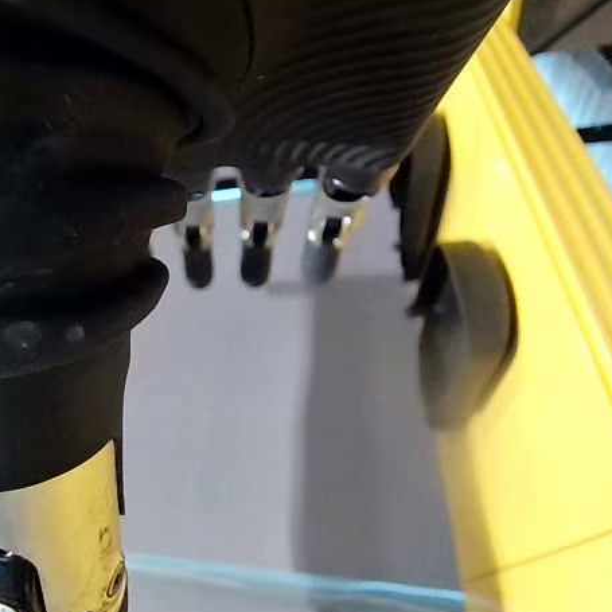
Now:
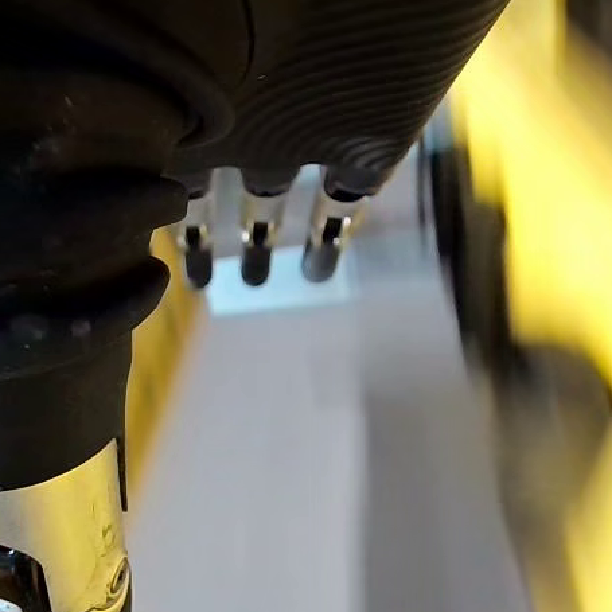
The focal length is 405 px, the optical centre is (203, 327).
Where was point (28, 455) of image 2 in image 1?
on the gripper
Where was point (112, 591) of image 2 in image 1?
on the gripper
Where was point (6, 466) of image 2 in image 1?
on the gripper
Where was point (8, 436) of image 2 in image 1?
on the gripper
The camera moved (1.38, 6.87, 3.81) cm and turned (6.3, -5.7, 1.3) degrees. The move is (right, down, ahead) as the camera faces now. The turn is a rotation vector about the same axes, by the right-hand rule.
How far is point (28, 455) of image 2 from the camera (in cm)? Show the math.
Same point in image 1: it moves with the camera, so can't triangulate
Depth ≈ 7.7 cm
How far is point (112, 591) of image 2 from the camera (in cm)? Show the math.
Same point in image 1: it moves with the camera, so can't triangulate
Depth ≈ 10.5 cm
